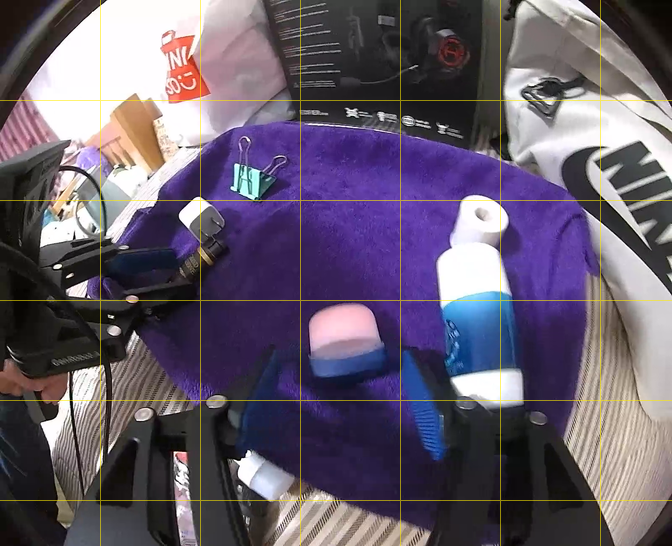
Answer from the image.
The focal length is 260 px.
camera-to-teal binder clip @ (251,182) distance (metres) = 0.196
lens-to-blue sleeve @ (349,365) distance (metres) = 0.110
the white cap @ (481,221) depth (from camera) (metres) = 0.123
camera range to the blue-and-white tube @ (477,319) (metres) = 0.095
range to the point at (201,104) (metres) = 0.213
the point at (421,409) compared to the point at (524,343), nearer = point at (421,409)
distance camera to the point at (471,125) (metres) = 0.179
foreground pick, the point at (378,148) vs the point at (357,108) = point at (378,148)
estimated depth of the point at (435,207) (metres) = 0.167
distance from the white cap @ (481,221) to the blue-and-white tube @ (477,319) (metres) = 0.060
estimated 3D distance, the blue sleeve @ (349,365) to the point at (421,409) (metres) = 0.038
